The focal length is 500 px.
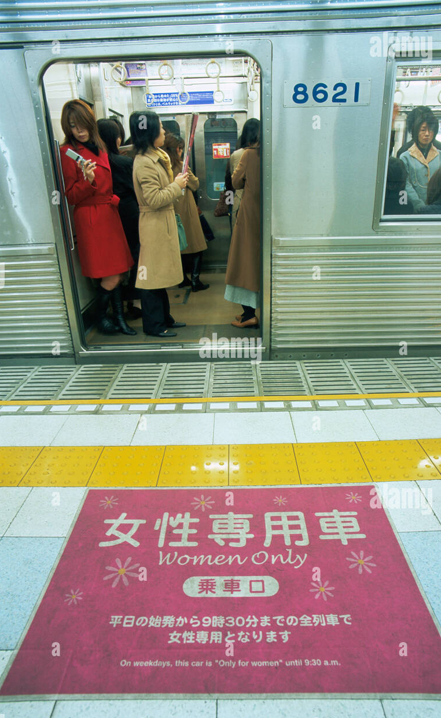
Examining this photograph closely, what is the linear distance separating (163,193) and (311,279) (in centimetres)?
149

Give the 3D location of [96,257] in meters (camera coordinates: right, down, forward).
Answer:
(-1.20, -0.98, 4.95)

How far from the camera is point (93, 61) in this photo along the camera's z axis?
401cm

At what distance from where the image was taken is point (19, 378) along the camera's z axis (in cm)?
457

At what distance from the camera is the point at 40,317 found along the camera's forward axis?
15.2ft

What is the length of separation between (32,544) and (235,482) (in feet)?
3.78

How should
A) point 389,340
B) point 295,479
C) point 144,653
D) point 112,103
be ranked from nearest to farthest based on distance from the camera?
point 144,653 → point 295,479 → point 389,340 → point 112,103

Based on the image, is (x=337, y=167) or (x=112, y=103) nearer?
(x=337, y=167)

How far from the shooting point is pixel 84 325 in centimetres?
519

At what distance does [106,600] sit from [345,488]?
1442 mm

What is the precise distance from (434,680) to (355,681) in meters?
0.30

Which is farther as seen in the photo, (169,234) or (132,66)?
(132,66)

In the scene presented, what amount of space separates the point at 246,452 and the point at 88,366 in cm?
212

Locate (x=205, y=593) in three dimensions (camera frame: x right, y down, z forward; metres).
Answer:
(-0.07, 1.07, 2.26)

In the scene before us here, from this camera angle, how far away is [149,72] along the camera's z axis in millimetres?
7158

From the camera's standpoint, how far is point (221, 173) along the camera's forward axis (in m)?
7.51

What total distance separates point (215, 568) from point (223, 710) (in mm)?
667

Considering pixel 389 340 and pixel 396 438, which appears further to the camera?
pixel 389 340

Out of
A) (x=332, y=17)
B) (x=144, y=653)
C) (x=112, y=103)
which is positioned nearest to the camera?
(x=144, y=653)

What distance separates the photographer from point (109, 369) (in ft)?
15.3

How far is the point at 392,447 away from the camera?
10.8ft

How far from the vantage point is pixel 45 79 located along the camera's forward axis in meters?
4.83

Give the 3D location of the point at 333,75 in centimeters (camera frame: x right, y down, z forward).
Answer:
(86, -214, 387)
